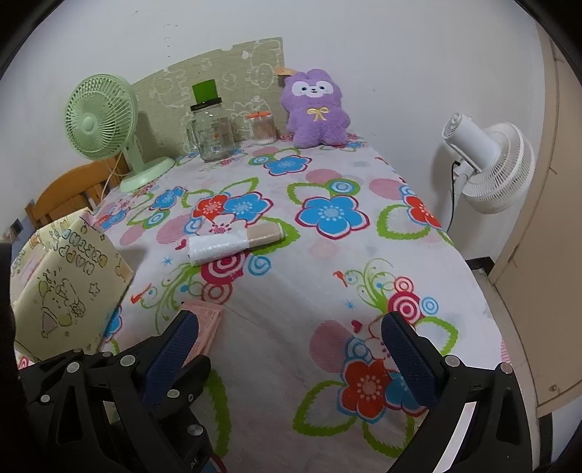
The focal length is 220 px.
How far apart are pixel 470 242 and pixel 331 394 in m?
1.097

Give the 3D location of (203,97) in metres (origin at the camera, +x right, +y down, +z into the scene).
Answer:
(-0.178, -0.315, 0.363)

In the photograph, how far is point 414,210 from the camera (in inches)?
9.17

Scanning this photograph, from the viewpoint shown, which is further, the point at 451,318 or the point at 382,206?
the point at 382,206

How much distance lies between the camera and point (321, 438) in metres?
0.093

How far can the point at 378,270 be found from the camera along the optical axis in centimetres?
17.8

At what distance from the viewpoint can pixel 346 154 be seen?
0.381 metres

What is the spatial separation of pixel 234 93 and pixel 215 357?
0.587m

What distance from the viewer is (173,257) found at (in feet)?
0.745

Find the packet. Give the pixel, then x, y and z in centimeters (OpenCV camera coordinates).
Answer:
[208,320], at (-6.3, 5.6, 16.1)

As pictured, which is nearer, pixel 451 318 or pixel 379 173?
pixel 451 318

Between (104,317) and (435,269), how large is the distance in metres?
0.317

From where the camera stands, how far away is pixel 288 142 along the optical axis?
1.582ft

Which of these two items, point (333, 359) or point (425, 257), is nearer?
point (333, 359)

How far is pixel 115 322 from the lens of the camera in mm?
166

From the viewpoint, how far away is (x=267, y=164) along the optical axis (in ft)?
1.264

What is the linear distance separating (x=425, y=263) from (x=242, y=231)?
0.176 meters

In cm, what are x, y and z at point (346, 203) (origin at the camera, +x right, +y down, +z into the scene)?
(6.8, -5.4, 25.7)
